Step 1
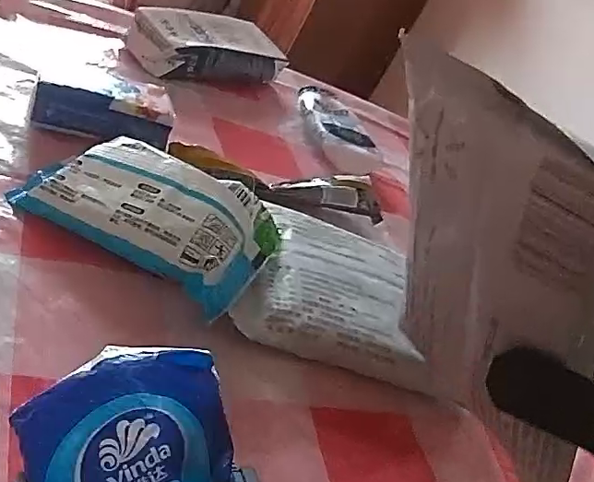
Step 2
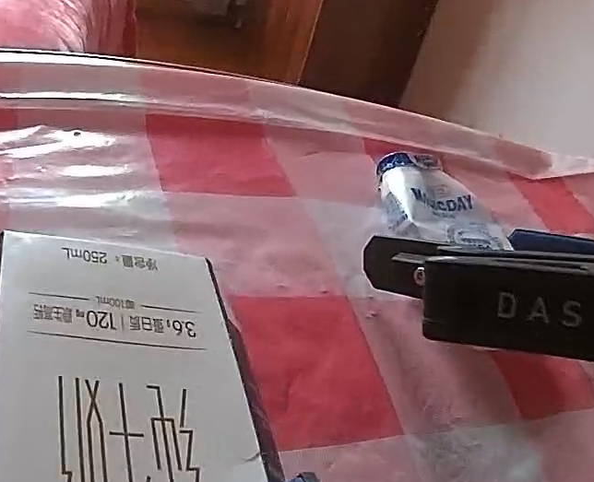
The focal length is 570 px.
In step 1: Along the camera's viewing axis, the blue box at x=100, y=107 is 26.3 centimeters out.
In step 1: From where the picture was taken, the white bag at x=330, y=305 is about 23.9 centimeters away.
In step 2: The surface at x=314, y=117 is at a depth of 29.3 centimeters.
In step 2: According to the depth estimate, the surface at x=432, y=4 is 142.6 centimeters from the camera.
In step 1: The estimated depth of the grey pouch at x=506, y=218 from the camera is 15.2 centimeters.
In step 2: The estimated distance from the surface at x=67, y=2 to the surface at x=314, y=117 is 61.7 centimeters.
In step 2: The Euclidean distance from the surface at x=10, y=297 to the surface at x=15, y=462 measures 3.9 centimeters.
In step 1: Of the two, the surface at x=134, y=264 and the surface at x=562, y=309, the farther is the surface at x=134, y=264.
